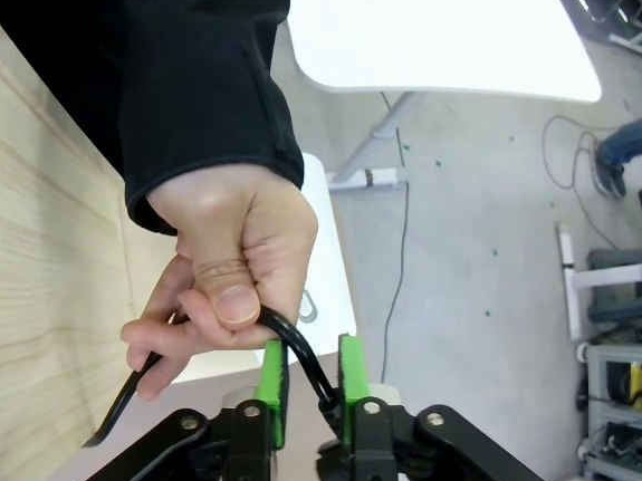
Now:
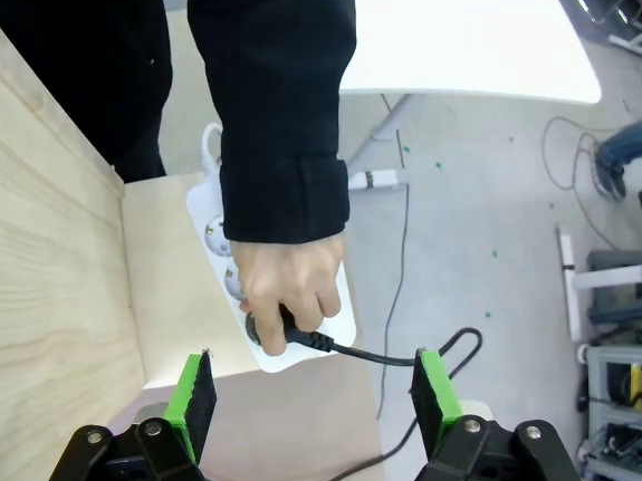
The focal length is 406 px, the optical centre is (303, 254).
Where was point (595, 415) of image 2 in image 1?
[595, 414]
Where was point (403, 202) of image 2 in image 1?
[403, 200]
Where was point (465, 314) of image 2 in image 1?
[464, 313]
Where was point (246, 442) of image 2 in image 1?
hidden
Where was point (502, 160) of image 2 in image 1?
[502, 158]
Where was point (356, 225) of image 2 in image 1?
[355, 224]
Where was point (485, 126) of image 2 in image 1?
[484, 125]
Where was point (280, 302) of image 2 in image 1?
moved
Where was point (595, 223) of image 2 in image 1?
[595, 222]
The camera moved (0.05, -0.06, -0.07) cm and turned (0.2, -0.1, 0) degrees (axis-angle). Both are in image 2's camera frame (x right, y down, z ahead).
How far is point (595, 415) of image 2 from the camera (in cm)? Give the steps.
Match in image 1: (595, 414)
Lens distortion: too large to triangulate
Depth ≈ 135.1 cm
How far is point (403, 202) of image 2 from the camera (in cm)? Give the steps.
Match in image 1: (403, 200)
Lens distortion: small
Corrected for the turn = (403, 200) rotated by (-0.2, 0.1, 0) degrees = (404, 201)
Parallax in x = 404 − 403 = 1 px, too small to triangulate
Depth ≈ 144.1 cm
